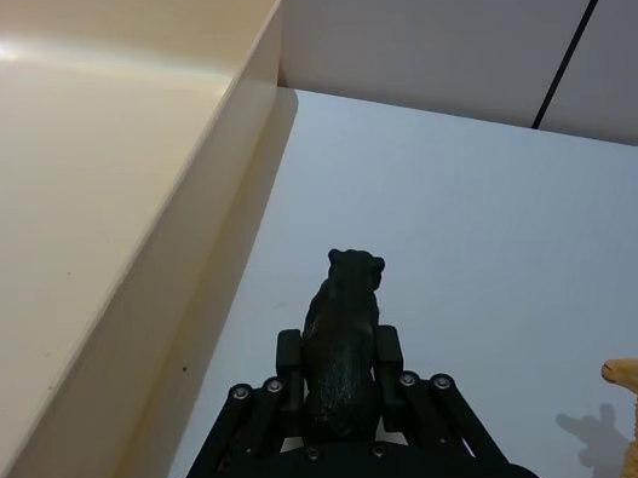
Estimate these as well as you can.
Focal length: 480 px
How far does the black toy animal located at column 344, row 316 lie from the point of view of this shot?
a) 162 millimeters
b) 83 millimeters
a
From the camera, how far is point column 32, row 11?
a) 321 millimeters
b) 553 millimeters
a
For this image, is point column 486, row 178 less than 100 millimeters away from the camera?
a) Yes
b) No
b
Please report the distance between the lens and point column 373, row 402.
a) 146 millimeters
b) 74 millimeters
a
Find how much deeper point column 533, row 42 is than point column 27, row 461 in this image.
a) 104 millimeters
b) 197 millimeters
b
